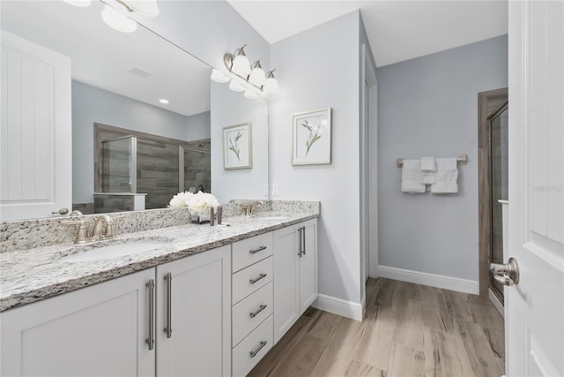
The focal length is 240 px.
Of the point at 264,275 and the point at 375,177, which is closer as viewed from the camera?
the point at 264,275

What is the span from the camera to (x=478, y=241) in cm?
240

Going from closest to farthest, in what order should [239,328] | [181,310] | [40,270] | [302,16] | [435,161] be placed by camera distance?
[40,270]
[181,310]
[239,328]
[302,16]
[435,161]

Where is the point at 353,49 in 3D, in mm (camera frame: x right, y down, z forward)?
(603, -1162, 2002)

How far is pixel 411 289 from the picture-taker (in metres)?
2.55

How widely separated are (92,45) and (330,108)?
1642 mm

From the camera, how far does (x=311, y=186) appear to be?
2188 mm

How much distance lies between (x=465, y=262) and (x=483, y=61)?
2.04 metres

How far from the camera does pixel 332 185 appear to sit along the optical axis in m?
2.09

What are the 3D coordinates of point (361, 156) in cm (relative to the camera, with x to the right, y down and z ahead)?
(68, -27, 203)

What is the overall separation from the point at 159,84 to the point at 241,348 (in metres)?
1.57

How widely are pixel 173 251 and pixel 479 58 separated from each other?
3.23m

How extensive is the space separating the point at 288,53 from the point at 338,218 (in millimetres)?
1661

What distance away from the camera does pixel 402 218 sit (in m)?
2.76

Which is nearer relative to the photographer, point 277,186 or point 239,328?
point 239,328

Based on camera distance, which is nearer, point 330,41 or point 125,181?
point 125,181

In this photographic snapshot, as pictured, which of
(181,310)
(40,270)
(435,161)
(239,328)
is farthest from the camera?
(435,161)

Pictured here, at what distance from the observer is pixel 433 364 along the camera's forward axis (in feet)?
4.82

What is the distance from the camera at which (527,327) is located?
19.3 inches

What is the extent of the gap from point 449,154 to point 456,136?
189 mm

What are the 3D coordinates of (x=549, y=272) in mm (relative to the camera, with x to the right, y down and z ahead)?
(446, 140, 397)

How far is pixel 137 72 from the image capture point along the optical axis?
1354mm

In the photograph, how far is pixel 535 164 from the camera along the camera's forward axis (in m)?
0.46
